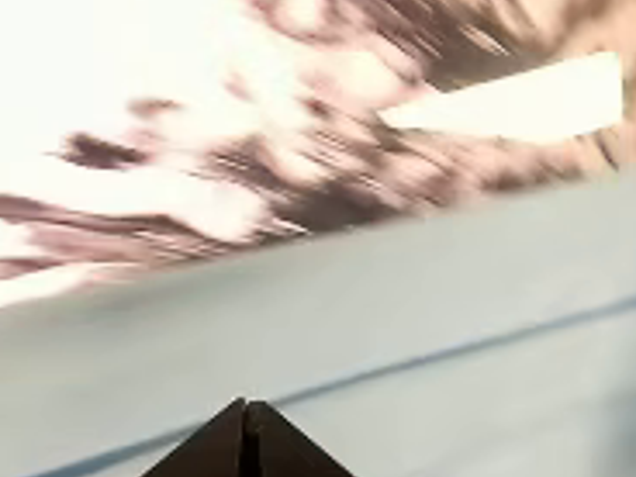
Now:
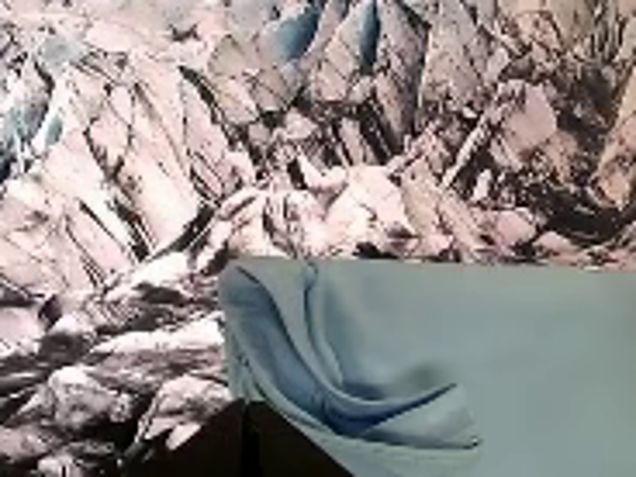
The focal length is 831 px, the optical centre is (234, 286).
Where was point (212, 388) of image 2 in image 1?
out of view
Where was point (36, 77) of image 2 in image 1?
out of view
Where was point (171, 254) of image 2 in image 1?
out of view
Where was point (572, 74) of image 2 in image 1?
out of view
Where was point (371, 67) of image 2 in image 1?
out of view
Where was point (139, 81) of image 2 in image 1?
out of view
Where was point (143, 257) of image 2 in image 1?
out of view
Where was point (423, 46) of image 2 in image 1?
out of view
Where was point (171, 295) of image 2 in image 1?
out of view
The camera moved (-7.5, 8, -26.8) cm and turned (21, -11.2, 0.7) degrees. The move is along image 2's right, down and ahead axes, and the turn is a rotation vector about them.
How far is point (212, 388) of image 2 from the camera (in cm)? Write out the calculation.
Match in image 1: out of view, so can't triangulate
Estimated depth ~ 50.4 cm
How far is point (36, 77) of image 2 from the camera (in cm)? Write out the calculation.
Match in image 1: out of view, so can't triangulate
Estimated depth ~ 49.5 cm
